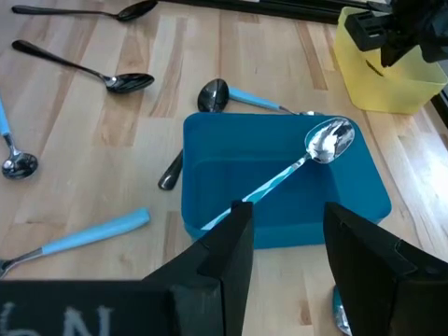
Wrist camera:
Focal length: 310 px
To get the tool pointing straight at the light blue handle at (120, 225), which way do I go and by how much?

14.4 cm to the left, 9.1 cm down

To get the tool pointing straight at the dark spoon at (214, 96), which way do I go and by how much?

7.7 cm to the left, 0.5 cm up

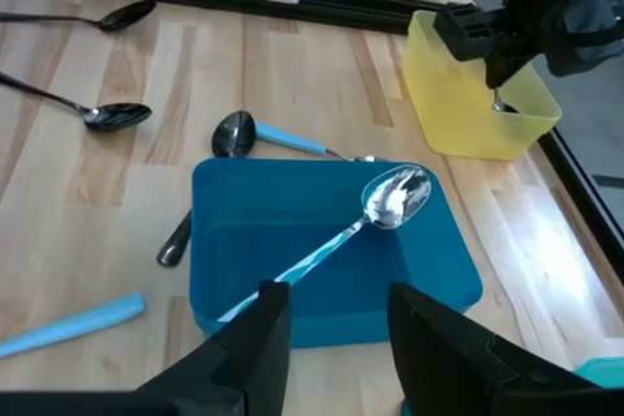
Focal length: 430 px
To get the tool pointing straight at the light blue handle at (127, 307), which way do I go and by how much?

13.2 cm to the left, 8.9 cm down

